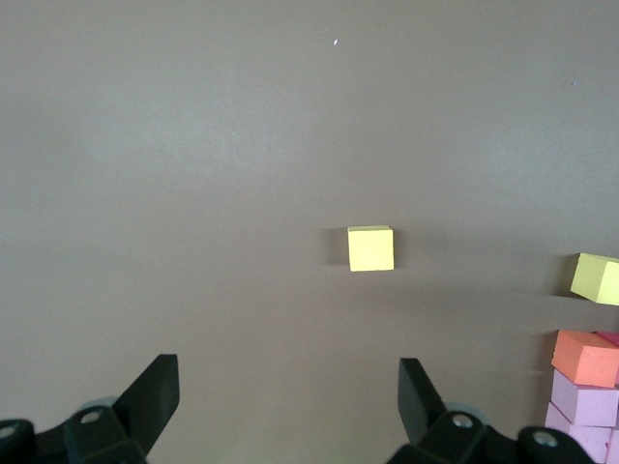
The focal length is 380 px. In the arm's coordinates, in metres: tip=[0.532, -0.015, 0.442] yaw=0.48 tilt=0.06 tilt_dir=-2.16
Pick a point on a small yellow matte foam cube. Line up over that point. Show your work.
Small yellow matte foam cube: at (370, 242)
Going straight down, the gripper lands at: (320, 242)
Error right in the image ~ 0.075 m
Error up in the image ~ 0.008 m
Image right, in the arm's axes = (cos(yaw), sin(yaw)) = (cos(0.48), sin(0.48)) = (0.887, 0.462)
Image up, in the arm's axes = (-sin(yaw), cos(yaw)) = (-0.462, 0.887)
Move = error right * image right + error up * image up = 0.075 * (0.887, 0.462) + 0.008 * (-0.462, 0.887) = (0.063, 0.042) m
New position = tip + move = (0.532, -0.015) + (0.063, 0.042) = (0.595, 0.027) m
Distance to move = sqrt(0.063**2 + 0.042**2) = 0.076 m
Lined up before the move (within 0.02 m)? 0.076 >= 0.02, so no
